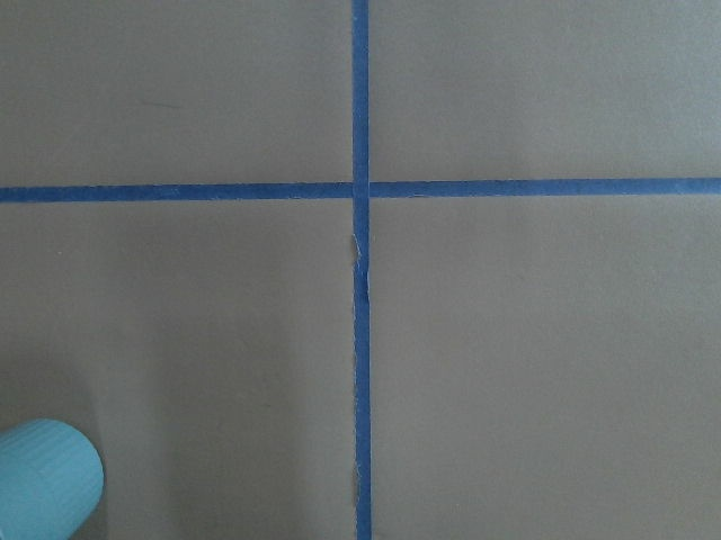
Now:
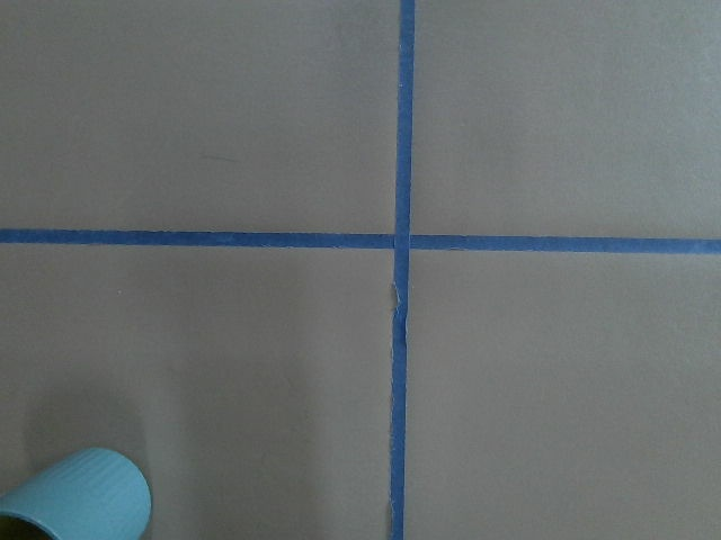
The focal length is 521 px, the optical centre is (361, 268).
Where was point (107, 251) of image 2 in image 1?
[43, 209]
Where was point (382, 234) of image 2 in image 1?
[339, 182]
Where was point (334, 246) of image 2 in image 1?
[287, 197]
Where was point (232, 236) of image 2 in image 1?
[177, 189]
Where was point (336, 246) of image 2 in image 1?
[290, 197]
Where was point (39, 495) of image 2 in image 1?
out of view
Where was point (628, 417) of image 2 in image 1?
[605, 371]
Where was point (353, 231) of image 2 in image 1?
[307, 180]
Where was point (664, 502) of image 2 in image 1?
[644, 458]
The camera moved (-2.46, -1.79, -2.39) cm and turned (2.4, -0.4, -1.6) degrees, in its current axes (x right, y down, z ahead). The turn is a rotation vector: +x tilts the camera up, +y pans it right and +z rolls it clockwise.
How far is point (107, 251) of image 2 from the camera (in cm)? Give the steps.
Match in image 1: (43, 209)
Lens distortion: small
Corrected for the turn = (43, 209) rotated by (-2.4, 0.4, 1.6) degrees = (51, 222)
Parallax in x = 51 − 107 = -56 px
Pixels from centre = 51 − 361 = -310 px
Depth = (focal length × move right − pixels from centre × move ahead) / parallax = (521 × (-2.46) − (-310) × (-2.39)) / (-56) = (-1281.66 − 740.9) / (-56) = -2022.56 / (-56) = 36.1 cm
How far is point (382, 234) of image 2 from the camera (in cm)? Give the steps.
Match in image 1: (339, 182)
Lens distortion: small
Corrected for the turn = (339, 182) rotated by (-2.4, 0.4, 1.6) degrees = (345, 204)
Parallax in x = 345 − 382 = -37 px
Pixels from centre = 345 − 361 = -16 px
Depth = (focal length × move right − pixels from centre × move ahead) / parallax = (521 × (-2.46) − (-16) × (-2.39)) / (-37) = (-1281.66 − 38.24) / (-37) = -1319.9 / (-37) = 35.7 cm
